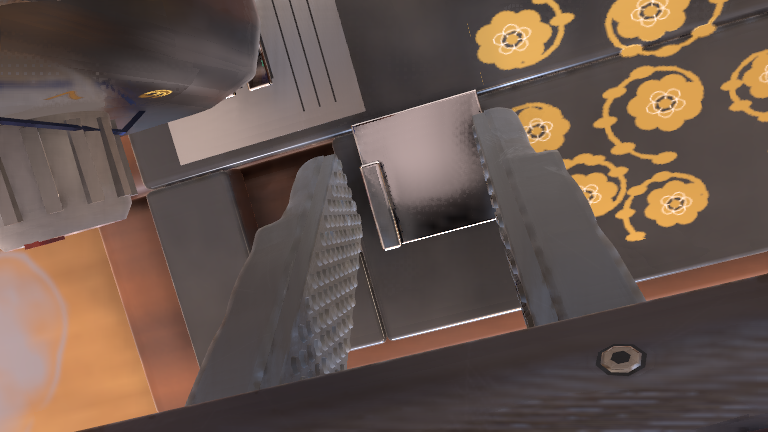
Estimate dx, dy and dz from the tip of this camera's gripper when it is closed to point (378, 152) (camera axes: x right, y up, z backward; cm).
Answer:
(-1.0, 0.7, -1.5)

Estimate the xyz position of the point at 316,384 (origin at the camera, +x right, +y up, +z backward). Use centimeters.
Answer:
(-0.8, -1.9, -7.7)

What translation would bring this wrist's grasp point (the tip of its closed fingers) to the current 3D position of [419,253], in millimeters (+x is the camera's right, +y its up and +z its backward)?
(2, -23, -19)

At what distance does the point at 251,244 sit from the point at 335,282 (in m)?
0.08

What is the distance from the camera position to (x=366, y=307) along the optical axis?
0.21 metres

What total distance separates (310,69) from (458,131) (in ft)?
0.16

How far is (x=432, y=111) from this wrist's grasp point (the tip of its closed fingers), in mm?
23

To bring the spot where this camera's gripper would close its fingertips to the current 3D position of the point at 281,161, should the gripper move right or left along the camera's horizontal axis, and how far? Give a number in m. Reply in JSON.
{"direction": "left", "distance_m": 0.042}

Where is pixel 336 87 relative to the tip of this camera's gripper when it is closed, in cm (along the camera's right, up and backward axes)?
(-2.2, 2.6, -1.6)

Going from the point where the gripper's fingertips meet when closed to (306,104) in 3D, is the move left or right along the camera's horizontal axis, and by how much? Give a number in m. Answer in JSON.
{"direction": "left", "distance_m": 0.031}

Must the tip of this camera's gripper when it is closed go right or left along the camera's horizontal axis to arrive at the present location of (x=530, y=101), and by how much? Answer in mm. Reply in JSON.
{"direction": "right", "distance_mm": 34}

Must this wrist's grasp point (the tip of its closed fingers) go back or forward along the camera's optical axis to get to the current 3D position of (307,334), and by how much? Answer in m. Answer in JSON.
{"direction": "back", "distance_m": 0.070}

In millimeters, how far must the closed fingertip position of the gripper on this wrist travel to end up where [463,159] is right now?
20

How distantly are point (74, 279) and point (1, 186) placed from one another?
22.1 cm

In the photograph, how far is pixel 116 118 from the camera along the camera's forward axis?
0.11m

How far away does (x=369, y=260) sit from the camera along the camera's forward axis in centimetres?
20.7

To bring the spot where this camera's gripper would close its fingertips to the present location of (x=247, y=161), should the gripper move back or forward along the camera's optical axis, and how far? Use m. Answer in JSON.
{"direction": "forward", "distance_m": 0.024}

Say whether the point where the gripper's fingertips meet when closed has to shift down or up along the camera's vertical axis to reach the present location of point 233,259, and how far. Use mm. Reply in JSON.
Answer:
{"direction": "down", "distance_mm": 25}

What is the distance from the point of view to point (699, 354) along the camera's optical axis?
0.06 meters

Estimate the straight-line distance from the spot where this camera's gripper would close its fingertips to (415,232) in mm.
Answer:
23
